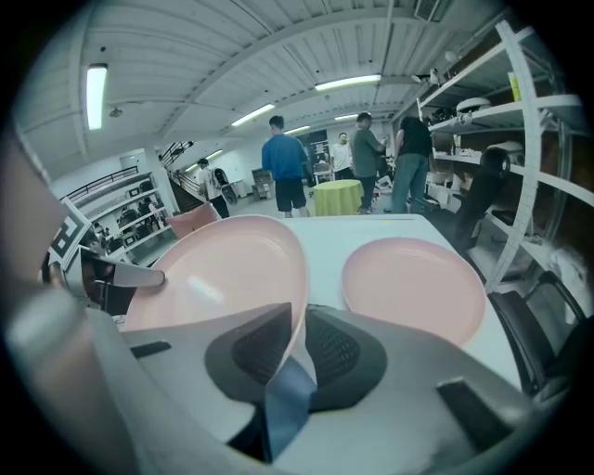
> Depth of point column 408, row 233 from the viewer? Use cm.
Roughly 34.4 cm from the viewpoint.
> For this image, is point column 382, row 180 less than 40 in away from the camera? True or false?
False.
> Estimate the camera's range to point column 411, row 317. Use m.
That's 0.157 m.
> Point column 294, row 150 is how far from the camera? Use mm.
The depth is 1526 mm.
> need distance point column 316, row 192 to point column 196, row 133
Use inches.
Roughly 169.0 in.
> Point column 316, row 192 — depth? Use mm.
About 1683 mm from the camera.
